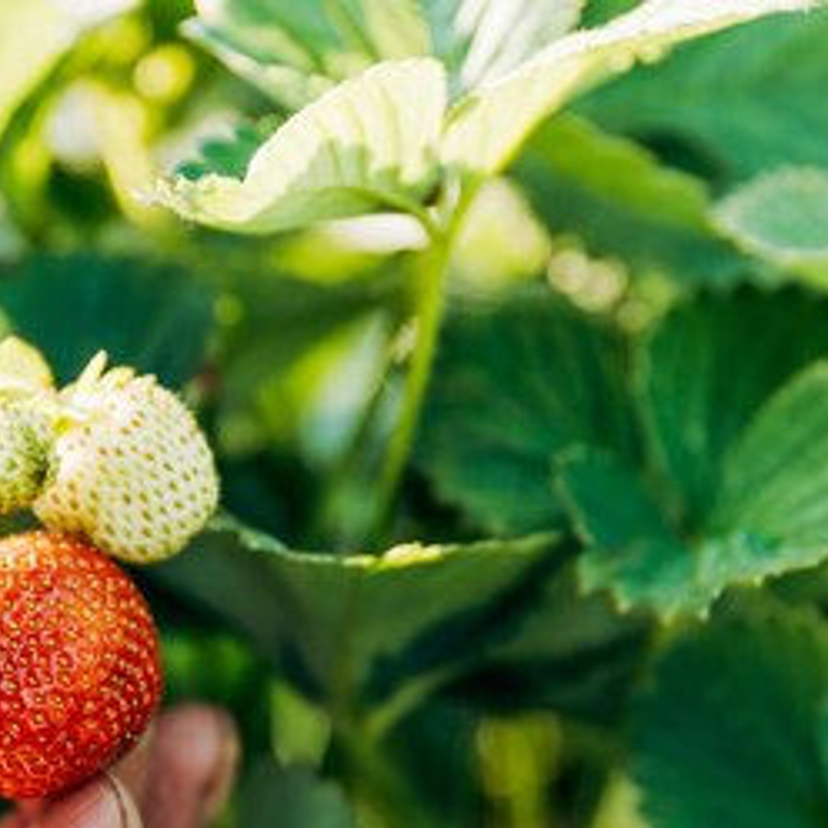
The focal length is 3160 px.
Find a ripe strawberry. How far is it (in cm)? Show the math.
Pixel: (45, 669)
Endpoints: (11, 796), (78, 542)
Size in pixels = √((78 − 11)² + (796 − 542)²) = 263 px
Real size ≈ 3.4 cm
Depth = focal length × real size / size in pixels = 3160 × 3.4 / 263 = 40.9 cm
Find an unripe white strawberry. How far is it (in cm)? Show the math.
Pixel: (128, 469)
Endpoints: (91, 365), (165, 559)
Size in pixels = √((165 − 91)² + (559 − 365)²) = 208 px
Real size ≈ 2.7 cm
Depth = focal length × real size / size in pixels = 3160 × 2.7 / 208 = 41.0 cm
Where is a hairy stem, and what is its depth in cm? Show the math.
Pixel: (419, 365)
Endpoints: (378, 545), (462, 191)
Size in pixels = √((462 − 378)² + (545 − 191)²) = 364 px
Real size ≈ 5.1 cm
Depth = focal length × real size / size in pixels = 3160 × 5.1 / 364 = 44.3 cm
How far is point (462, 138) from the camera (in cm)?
41.8
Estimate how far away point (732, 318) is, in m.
0.493
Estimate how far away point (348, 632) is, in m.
0.468
